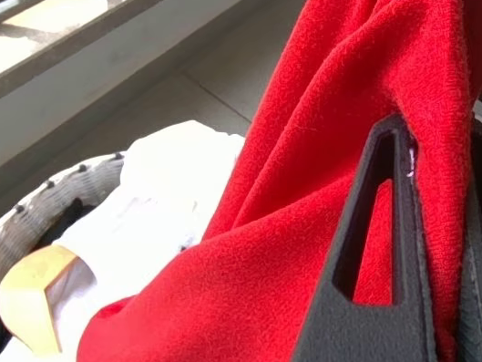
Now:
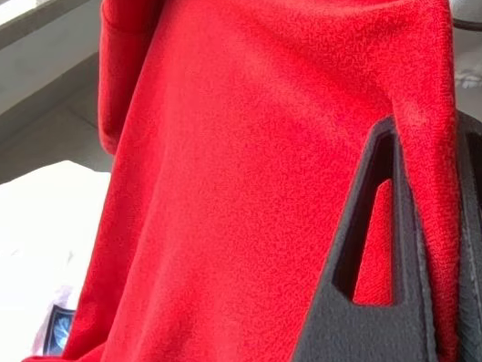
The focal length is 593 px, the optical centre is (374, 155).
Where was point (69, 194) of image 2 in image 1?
[195, 150]
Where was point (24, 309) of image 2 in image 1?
[158, 247]
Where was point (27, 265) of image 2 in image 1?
[160, 211]
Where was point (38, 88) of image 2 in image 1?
[159, 54]
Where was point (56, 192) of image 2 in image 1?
[184, 148]
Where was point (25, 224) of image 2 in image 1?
[158, 175]
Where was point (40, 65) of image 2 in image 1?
[162, 33]
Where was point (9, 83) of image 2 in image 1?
[136, 49]
